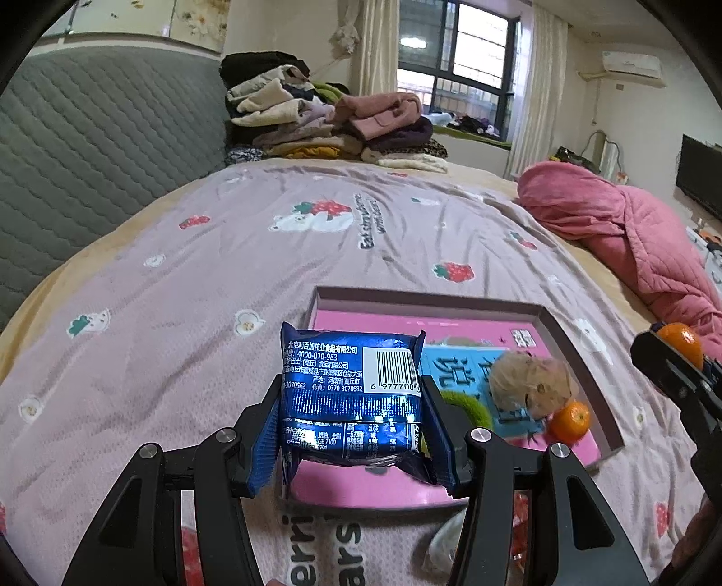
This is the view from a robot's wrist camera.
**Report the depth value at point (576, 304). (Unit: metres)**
Estimated at 0.379m.

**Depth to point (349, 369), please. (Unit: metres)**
That's 0.103m.

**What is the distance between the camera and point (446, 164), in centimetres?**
Maybe 110.4cm.

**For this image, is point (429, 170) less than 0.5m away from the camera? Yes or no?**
No

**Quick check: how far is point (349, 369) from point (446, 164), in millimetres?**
Approximately 1280mm.

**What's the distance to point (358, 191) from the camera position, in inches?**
Around 25.7in.

